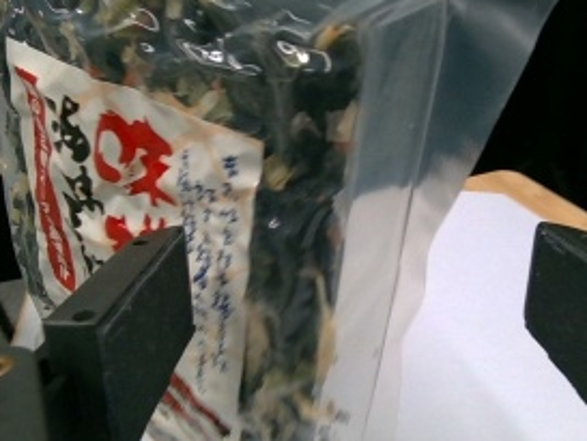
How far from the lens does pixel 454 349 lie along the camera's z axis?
341 mm

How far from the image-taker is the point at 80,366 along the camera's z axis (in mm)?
65

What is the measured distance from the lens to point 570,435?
0.902 feet

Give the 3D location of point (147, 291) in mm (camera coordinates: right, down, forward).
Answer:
(-24, 12, 78)

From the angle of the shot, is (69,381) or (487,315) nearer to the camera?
(69,381)

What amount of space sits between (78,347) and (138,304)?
1.2cm

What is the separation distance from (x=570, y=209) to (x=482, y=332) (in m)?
0.237

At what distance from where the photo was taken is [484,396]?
0.304 metres

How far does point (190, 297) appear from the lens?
99mm

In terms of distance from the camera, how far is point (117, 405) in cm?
6.8

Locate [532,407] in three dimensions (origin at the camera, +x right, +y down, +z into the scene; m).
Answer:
(0.155, 0.121, 0.293)

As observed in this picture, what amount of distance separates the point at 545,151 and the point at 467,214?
1138mm

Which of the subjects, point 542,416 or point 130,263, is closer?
point 130,263

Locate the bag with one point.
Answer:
(241, 123)

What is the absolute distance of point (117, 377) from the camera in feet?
0.223

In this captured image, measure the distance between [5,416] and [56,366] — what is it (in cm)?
1.1

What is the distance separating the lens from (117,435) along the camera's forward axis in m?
0.068
